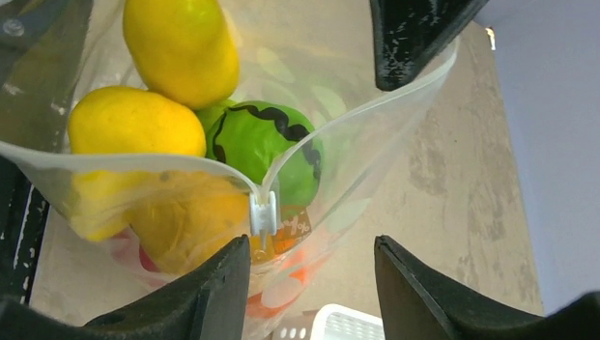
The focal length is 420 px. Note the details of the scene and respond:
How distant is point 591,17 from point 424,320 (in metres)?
0.86

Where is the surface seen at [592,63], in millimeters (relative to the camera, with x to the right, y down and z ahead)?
(510, -186, 697)

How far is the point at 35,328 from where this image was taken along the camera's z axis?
4.0 centimetres

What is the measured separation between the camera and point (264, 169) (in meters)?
0.24

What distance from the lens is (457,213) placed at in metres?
0.60

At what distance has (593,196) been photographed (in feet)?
2.17

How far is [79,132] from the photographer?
21.4 centimetres

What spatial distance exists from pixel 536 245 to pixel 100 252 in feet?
2.26

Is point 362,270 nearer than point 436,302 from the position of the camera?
No

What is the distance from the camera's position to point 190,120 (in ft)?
0.75

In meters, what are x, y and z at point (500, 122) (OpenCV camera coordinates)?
(0.375, -0.089, 0.762)

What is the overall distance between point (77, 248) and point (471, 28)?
0.78 meters

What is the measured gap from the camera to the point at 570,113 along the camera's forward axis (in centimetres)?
71.5

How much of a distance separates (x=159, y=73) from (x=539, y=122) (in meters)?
0.75

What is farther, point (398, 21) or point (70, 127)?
point (70, 127)

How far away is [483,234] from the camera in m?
0.63

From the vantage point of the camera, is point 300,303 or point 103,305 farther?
point 300,303

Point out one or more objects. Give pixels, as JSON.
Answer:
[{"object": "zipper", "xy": [124, 158]}]
